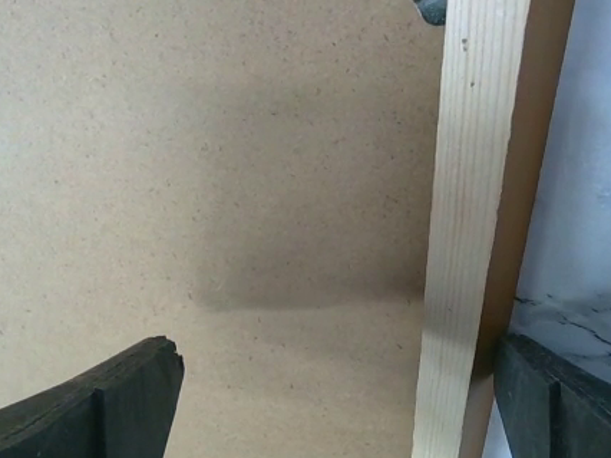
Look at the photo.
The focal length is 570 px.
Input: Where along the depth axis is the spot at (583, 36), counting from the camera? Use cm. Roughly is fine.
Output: 10 cm
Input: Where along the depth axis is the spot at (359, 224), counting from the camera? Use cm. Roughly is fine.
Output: 15 cm
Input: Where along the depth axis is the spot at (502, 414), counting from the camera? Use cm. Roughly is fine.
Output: 14 cm
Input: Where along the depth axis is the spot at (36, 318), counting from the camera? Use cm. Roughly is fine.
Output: 21 cm
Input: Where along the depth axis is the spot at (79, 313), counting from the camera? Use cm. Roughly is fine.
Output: 20 cm
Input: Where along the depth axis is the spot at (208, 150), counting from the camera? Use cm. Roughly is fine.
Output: 16 cm
